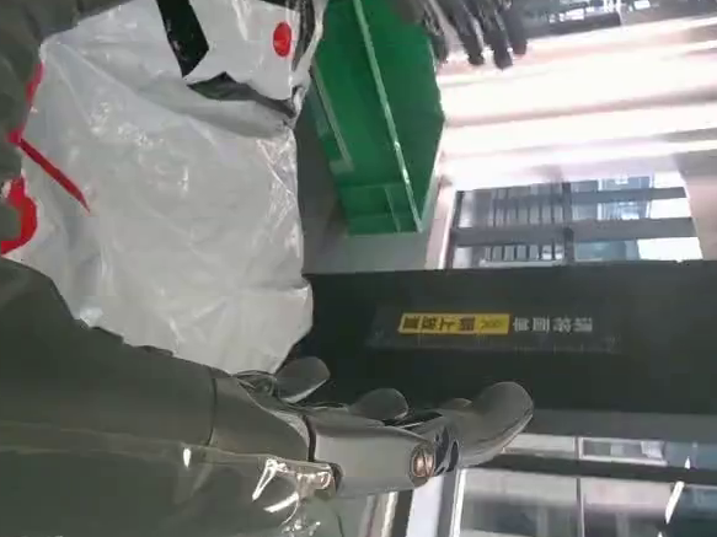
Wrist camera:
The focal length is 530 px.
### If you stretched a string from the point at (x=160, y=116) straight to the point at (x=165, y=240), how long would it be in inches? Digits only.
2.5

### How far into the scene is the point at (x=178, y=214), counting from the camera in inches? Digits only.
11.3

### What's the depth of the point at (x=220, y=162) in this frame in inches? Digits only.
12.2

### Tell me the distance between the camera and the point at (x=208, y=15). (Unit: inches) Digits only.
10.3

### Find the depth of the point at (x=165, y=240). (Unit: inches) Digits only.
11.1

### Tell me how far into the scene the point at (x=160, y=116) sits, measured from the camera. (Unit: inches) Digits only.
10.7

